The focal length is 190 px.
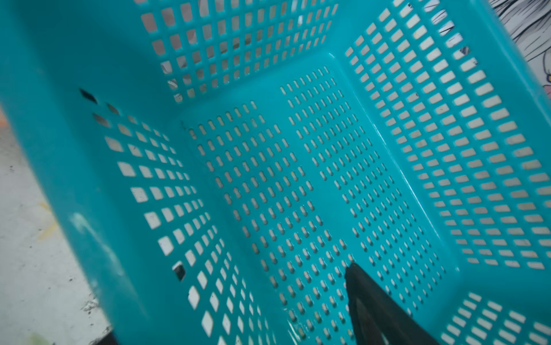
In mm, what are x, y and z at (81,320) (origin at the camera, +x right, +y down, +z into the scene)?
(-127, 97, 130)

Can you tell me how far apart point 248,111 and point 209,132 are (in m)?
0.042

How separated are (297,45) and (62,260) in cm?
25.0

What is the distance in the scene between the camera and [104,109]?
7.2 cm

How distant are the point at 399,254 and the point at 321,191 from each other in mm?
107

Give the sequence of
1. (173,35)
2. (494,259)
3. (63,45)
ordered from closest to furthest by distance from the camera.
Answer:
(63,45), (173,35), (494,259)

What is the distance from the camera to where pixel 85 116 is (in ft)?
0.199

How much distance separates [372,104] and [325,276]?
0.593 ft

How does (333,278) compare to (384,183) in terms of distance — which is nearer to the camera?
(333,278)

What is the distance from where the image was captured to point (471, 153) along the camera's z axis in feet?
0.589

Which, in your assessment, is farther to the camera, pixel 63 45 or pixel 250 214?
pixel 250 214

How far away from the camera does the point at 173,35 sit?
0.117 meters

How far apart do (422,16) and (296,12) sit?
0.110 meters

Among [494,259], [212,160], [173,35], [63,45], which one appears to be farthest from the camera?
[494,259]

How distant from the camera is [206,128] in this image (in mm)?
172

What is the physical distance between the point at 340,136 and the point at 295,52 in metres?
0.095

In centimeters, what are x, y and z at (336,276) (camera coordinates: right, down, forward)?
(6.2, 9.5, 18.0)

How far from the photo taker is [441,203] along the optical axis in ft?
0.698

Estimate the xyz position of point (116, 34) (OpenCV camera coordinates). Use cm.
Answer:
(-7.3, -6.0, 9.2)

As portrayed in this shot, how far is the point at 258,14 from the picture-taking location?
138mm

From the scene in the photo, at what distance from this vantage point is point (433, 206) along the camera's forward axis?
0.718 ft

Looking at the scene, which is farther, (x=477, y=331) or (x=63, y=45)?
(x=477, y=331)

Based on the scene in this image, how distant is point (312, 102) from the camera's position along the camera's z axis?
21.0cm
